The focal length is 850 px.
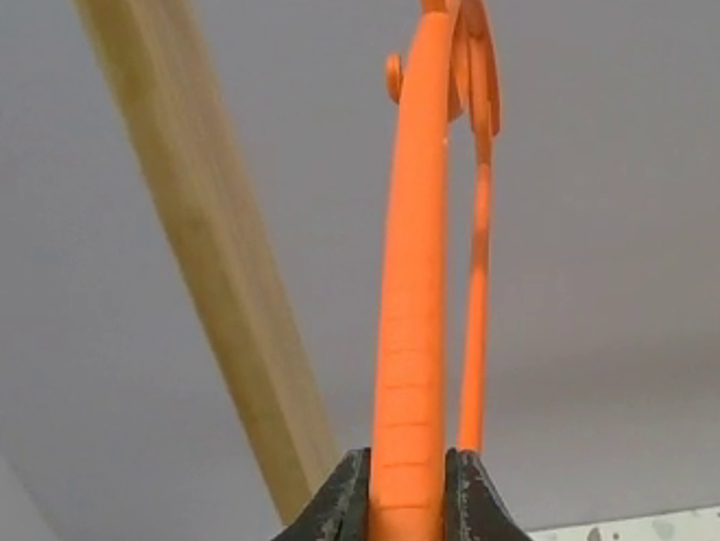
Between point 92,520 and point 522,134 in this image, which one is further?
point 92,520

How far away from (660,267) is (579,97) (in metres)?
0.14

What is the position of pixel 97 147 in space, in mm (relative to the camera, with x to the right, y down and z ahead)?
(-162, -76, 560)

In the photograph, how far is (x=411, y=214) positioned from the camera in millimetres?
144

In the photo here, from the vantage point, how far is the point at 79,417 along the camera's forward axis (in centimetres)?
68.5

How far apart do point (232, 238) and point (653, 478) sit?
513mm

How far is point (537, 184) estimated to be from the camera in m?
0.55

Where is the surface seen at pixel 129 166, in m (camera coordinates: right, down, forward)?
(-0.144, -0.065, 0.565)

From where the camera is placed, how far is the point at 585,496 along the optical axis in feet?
2.27

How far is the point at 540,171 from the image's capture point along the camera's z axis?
540mm

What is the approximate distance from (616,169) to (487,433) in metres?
0.24

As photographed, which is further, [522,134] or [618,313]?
[618,313]

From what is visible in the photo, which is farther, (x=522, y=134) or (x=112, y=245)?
(x=112, y=245)

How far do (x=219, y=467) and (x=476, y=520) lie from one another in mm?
627

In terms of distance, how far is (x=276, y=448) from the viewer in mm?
313

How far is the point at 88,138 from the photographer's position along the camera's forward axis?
557 mm

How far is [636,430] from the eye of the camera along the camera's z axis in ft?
2.13
